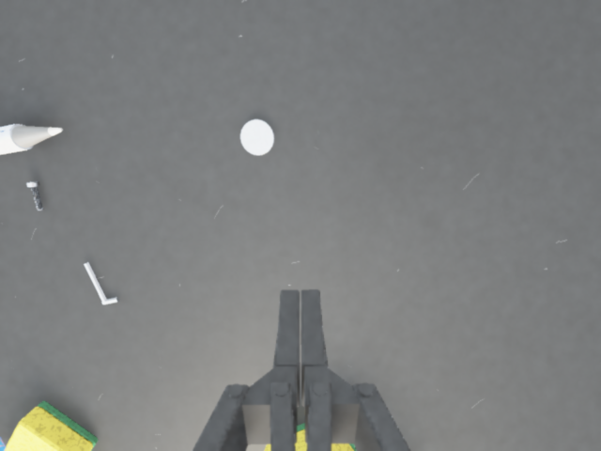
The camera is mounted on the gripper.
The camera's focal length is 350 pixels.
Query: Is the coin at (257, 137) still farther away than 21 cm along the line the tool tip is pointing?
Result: No.
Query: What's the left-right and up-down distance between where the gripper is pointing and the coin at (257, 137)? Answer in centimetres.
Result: 2.6 cm left and 5.7 cm up in the tool frame.
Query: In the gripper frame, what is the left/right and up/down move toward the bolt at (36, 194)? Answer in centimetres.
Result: The offset is 19.5 cm left and 0.9 cm up.
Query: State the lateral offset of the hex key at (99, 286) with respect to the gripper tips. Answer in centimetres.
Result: Just about 16.0 cm left.
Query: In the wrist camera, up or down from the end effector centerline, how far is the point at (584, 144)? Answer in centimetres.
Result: Estimate: 6.3 cm up.
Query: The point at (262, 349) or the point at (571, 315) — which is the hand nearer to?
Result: That's the point at (262, 349).
